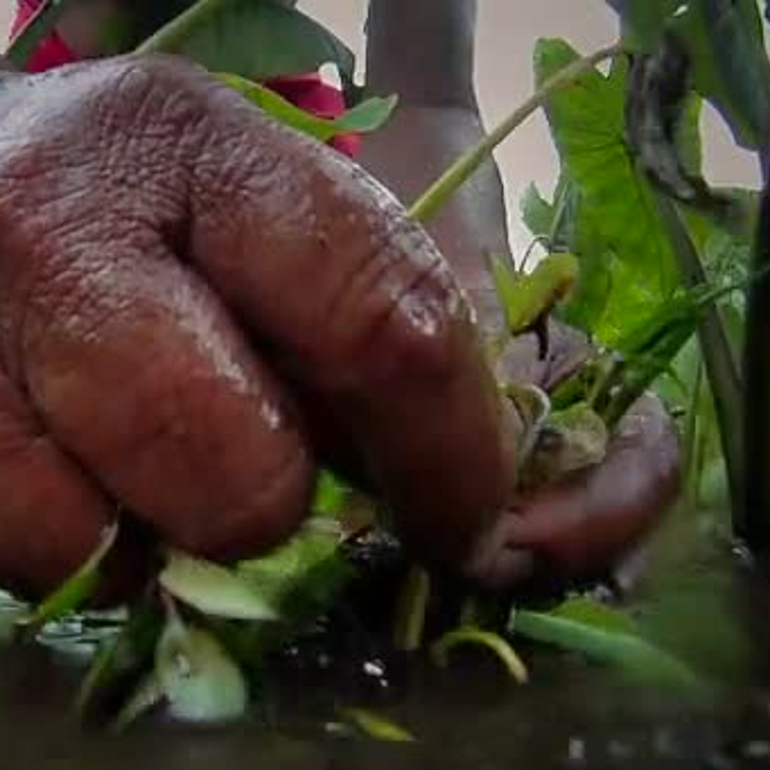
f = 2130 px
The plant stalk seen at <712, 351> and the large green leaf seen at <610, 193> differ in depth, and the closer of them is the plant stalk.
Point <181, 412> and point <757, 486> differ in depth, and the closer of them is point <181, 412>.
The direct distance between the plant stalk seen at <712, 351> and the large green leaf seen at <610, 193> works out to 10.6 inches.
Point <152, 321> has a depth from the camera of 21.3 inches.
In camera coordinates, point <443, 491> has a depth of 23.2 inches.
